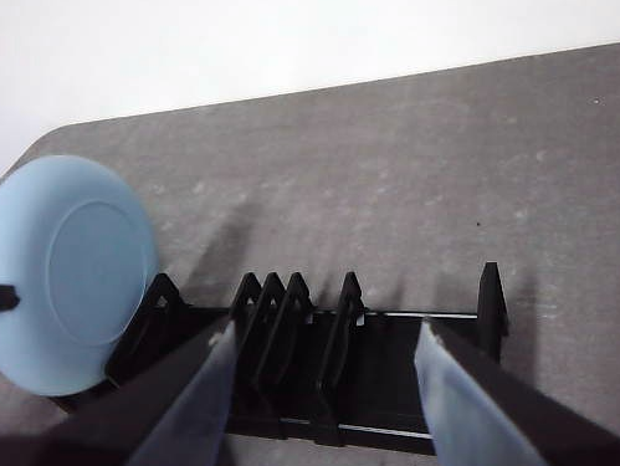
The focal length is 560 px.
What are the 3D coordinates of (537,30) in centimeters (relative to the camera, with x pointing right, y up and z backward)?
(28.0, 25.0, -68.0)

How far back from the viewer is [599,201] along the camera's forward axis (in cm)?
50.6

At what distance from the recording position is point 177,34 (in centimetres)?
82.5

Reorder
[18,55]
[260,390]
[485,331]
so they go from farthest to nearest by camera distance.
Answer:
[18,55] > [260,390] > [485,331]

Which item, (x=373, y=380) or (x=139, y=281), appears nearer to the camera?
(x=373, y=380)

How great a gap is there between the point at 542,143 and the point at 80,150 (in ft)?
2.351

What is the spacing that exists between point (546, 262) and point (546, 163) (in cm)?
13.1

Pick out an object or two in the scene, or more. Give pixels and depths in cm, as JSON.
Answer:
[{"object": "blue plate", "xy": [63, 270], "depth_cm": 41.7}]

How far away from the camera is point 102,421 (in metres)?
0.084

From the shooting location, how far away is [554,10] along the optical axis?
0.657 m

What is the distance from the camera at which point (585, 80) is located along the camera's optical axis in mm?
631

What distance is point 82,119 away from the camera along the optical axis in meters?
1.013

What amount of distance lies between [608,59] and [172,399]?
70.2 centimetres

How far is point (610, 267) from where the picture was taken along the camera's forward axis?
1.500ft

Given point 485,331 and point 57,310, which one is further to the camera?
point 57,310

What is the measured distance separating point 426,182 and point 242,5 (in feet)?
1.218

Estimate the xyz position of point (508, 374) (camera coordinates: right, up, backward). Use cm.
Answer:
(3.6, -2.6, -10.0)

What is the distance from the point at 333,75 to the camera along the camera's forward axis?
804mm
